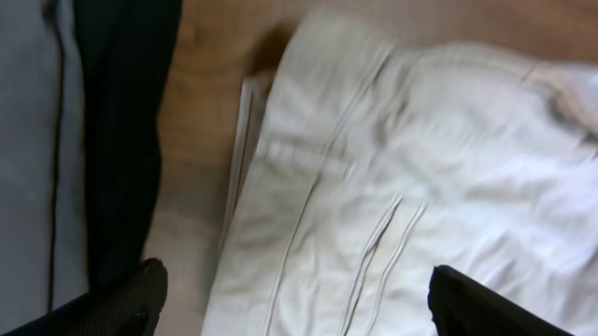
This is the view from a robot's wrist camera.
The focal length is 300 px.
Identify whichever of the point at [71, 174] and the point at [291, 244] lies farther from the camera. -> point at [291, 244]
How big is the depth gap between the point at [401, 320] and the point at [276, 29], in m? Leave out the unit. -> 0.076
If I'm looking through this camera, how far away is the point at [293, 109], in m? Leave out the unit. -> 0.199
